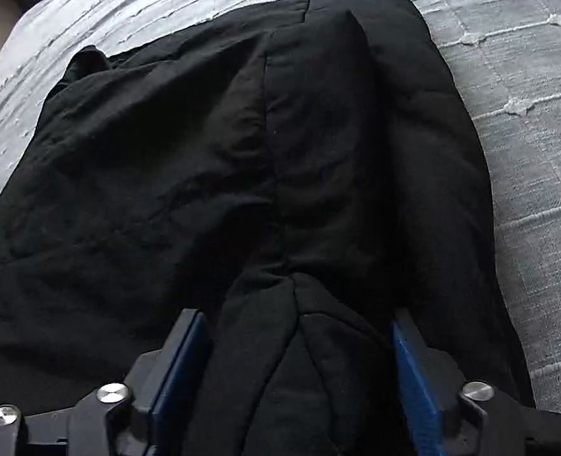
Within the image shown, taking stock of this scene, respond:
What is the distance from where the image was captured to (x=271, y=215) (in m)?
0.141

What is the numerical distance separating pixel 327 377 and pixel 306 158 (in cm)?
7.8

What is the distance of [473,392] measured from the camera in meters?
0.073

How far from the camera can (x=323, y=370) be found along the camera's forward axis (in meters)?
0.101

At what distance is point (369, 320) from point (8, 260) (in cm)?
18.7

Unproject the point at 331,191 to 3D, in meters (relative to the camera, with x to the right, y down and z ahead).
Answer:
(0.018, -0.013, 0.135)

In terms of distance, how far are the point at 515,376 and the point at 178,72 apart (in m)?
0.197

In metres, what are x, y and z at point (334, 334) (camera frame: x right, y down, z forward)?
(0.015, 0.030, 0.106)

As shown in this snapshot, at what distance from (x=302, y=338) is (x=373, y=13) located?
0.610 feet

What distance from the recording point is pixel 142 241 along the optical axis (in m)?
0.154

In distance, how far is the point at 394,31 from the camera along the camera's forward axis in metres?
0.183

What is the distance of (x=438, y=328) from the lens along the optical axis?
0.116m

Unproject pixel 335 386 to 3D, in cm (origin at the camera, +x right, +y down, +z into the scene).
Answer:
(1.4, 4.2, 9.8)

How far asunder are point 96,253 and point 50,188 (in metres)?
0.062

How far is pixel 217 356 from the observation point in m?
0.111

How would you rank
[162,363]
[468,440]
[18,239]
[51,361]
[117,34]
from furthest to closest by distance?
[117,34] → [18,239] → [51,361] → [162,363] → [468,440]

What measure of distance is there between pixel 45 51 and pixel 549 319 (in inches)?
37.62

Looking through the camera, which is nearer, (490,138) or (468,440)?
(468,440)

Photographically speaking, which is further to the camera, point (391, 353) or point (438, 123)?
point (438, 123)

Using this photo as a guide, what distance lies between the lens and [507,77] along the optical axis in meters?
0.194

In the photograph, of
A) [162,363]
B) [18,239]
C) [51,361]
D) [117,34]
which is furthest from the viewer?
[117,34]

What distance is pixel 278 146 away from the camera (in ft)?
0.482

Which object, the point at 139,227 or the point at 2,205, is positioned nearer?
the point at 139,227
